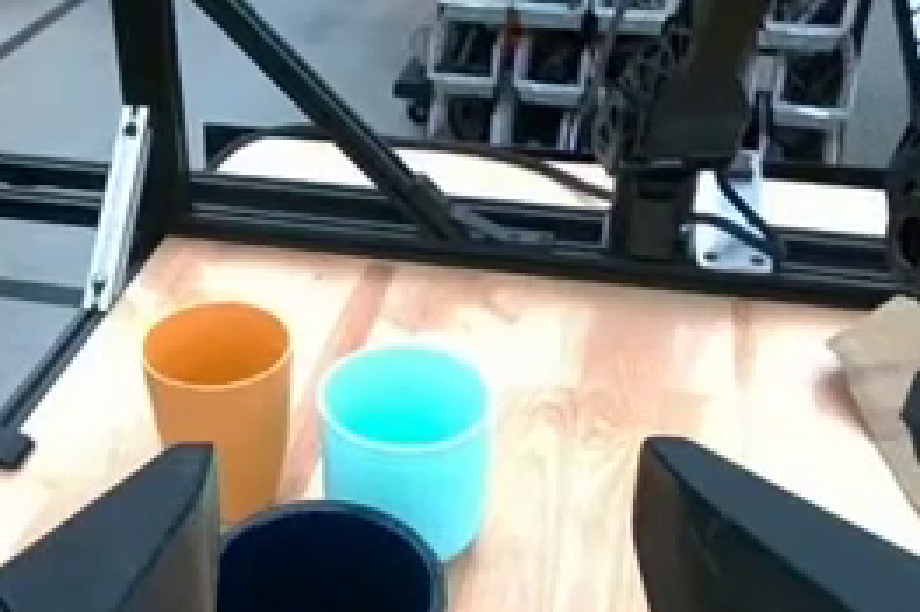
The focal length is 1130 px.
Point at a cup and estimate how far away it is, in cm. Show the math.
Location: (215, 351)
Edges: (155, 412), (285, 412)
Size in the image = 285 - 155 = 130 px
Physical size: about 6.4 cm
Depth = focal length * physical size / size in the image = 1130 * 6.4 / 130 = 55.6 cm
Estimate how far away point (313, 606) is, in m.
0.501
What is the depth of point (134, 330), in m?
0.770
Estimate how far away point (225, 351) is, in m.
0.594
